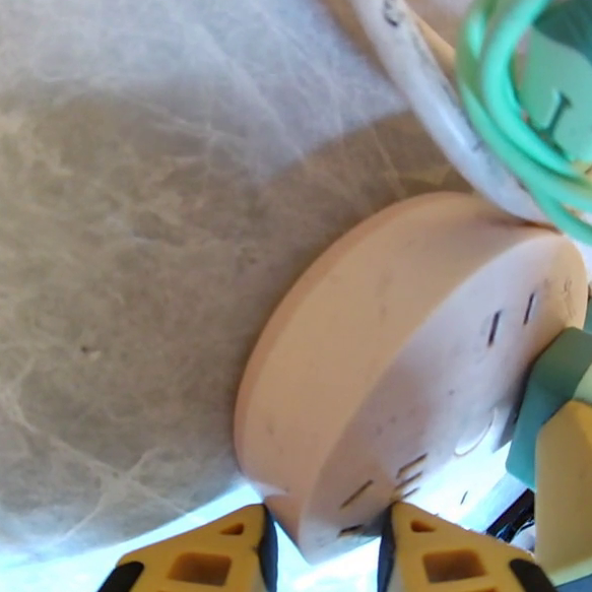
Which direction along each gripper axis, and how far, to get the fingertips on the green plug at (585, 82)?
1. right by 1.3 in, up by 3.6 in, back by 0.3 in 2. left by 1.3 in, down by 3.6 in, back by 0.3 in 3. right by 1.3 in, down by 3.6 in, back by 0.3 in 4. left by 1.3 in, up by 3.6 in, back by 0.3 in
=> 1.
